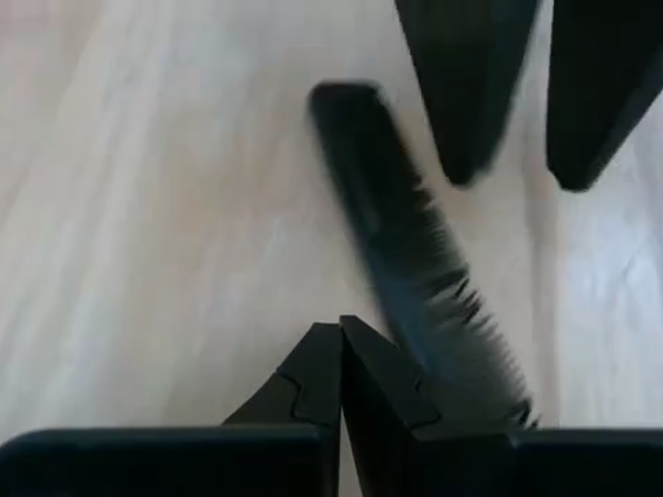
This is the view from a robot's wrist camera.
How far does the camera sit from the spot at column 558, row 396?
About 0.130 m.
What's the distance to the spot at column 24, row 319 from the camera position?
Roughly 0.125 m.
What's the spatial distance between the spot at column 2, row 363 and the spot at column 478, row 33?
Around 0.146 m.
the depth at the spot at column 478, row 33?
About 0.085 m from the camera.
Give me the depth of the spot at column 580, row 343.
It's roughly 0.139 m from the lens.
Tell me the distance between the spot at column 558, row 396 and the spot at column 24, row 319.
Roughly 0.157 m.
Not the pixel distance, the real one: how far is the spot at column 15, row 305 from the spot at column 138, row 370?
About 0.043 m, straight-line.
